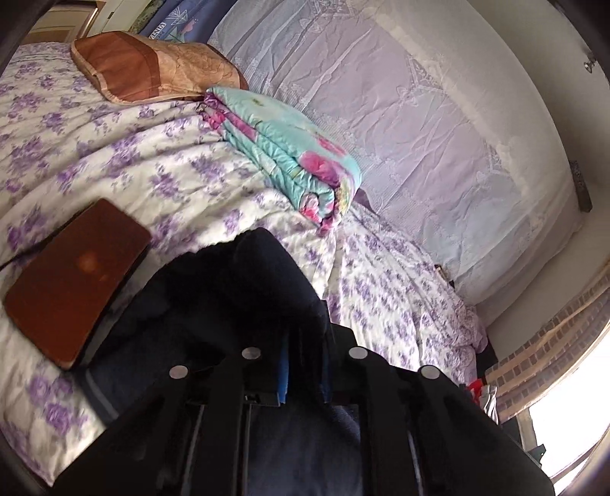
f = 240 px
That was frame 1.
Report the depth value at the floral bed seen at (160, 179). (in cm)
25.6 cm
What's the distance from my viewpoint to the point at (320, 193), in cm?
49.3 cm
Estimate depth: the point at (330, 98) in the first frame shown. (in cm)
72.3 cm
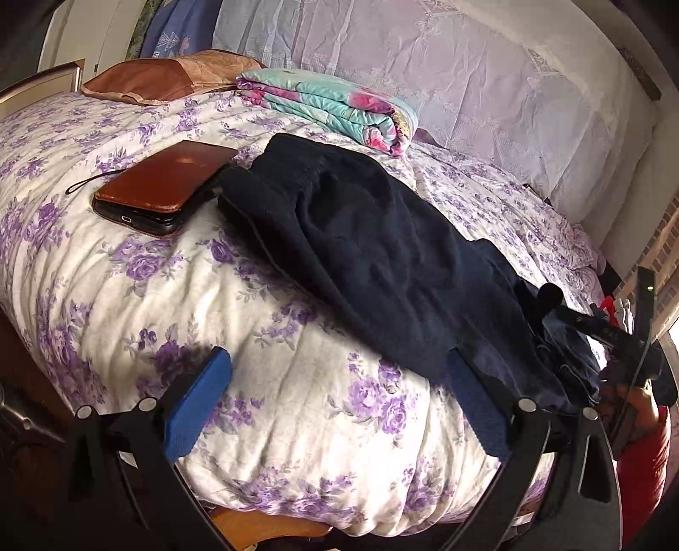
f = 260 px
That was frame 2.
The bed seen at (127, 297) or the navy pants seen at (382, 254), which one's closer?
The bed
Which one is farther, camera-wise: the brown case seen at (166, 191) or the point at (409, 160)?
The point at (409, 160)
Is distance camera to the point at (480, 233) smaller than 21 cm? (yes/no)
No
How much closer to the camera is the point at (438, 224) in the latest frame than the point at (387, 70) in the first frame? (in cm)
37.7 cm
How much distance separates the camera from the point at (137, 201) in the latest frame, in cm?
12.6 cm
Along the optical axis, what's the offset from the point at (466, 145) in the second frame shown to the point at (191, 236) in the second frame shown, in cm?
-64.1 cm
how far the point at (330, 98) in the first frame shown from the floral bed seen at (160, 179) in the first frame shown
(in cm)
71.6 cm
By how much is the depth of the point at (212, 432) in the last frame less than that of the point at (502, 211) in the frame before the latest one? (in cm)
62.8 cm
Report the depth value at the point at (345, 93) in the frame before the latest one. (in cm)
70.1 cm
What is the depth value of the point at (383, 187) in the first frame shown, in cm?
85.2 cm
